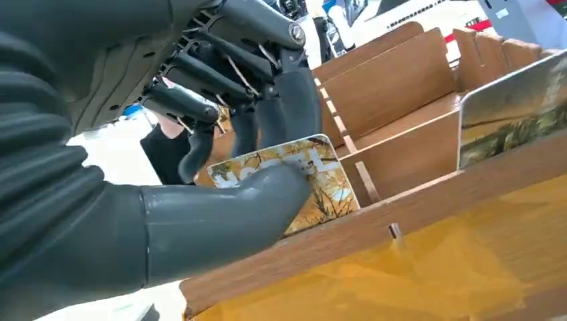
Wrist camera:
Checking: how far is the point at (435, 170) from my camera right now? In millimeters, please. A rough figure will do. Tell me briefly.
It's 143 mm away.

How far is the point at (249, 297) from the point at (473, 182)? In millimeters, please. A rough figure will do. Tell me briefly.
Roughly 103 mm in a straight line.

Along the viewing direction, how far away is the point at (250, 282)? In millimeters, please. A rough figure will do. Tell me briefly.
127 mm, roughly.

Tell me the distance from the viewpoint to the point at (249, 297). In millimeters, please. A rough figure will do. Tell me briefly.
129 mm from the camera.

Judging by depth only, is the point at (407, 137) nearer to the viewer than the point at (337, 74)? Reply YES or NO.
YES.

